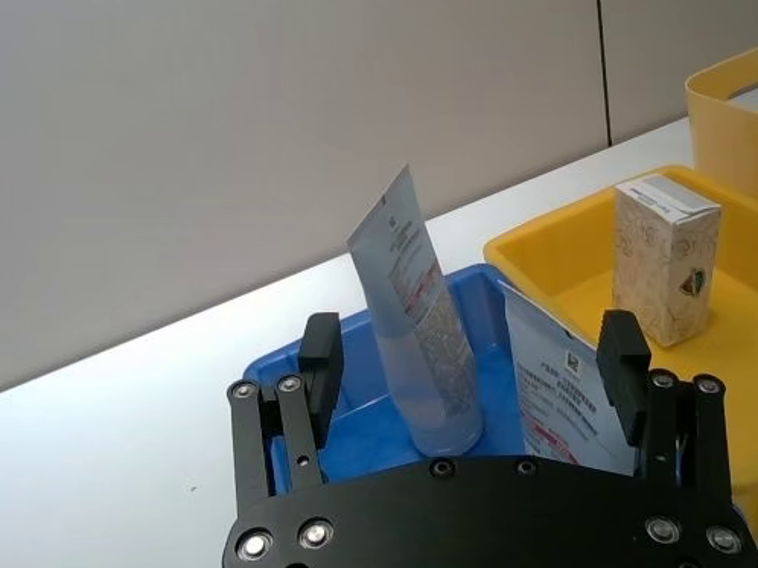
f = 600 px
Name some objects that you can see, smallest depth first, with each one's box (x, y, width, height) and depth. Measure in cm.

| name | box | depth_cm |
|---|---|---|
| floral cardboard box | [613, 175, 107, 171] | 34.3 |
| blue plastic tray | [244, 265, 281, 227] | 37.8 |

